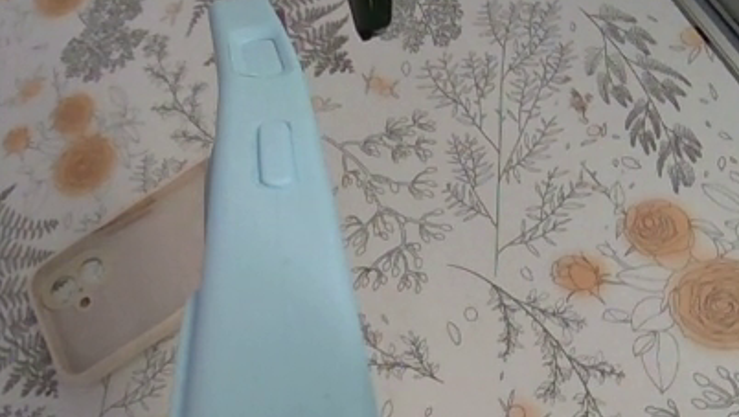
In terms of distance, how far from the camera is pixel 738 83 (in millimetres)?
392

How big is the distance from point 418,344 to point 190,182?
153mm

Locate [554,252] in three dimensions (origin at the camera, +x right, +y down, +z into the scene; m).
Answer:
(0.080, 0.020, 0.369)

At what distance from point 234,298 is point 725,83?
0.371 metres

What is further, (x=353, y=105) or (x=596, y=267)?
(x=353, y=105)

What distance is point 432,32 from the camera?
44.1 cm

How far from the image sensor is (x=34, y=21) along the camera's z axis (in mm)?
513

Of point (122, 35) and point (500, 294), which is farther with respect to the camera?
point (122, 35)

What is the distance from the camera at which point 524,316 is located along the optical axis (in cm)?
35.7

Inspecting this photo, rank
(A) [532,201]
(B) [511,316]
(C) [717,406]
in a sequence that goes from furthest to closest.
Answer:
(A) [532,201], (B) [511,316], (C) [717,406]

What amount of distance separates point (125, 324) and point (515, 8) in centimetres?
26.1

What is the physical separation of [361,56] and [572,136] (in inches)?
4.77

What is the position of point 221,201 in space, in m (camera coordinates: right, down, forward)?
(-0.016, -0.001, 0.082)

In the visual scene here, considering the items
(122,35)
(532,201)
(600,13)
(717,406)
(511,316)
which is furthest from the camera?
(122,35)

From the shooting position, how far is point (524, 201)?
15.10 inches

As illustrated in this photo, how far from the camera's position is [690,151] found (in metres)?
0.380

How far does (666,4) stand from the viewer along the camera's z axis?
0.419 meters

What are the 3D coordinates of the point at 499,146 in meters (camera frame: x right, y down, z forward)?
(0.061, -0.030, 0.400)

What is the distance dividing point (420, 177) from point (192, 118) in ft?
0.453

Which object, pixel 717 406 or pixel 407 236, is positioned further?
pixel 407 236

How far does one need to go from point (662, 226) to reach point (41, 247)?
31.5cm

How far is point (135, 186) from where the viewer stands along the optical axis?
432 millimetres

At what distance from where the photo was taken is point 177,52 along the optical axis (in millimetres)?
473
